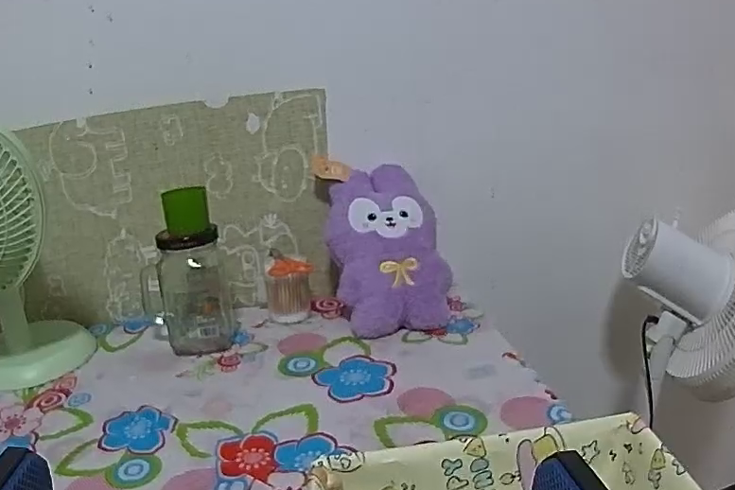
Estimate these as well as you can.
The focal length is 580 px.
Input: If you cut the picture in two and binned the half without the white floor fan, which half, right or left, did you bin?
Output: left
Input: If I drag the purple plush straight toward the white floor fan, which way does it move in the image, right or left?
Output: right
